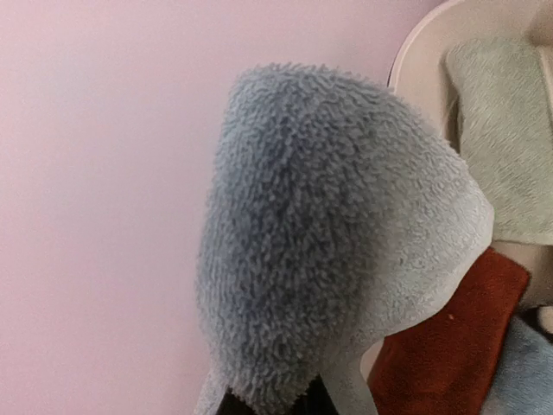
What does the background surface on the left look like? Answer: A plain, pale pink surface
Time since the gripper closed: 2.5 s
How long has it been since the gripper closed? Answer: It has been 2.5 seconds since the gripper closed.
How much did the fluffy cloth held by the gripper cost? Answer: I can't tell its price from the photo.
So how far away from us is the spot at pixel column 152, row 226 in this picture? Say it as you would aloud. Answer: seven inches
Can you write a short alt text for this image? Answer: A gripper holds up a fluffy cloth beside a pale container with other folded cloths in it.
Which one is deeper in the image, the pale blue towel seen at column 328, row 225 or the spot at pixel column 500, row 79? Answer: the spot at pixel column 500, row 79
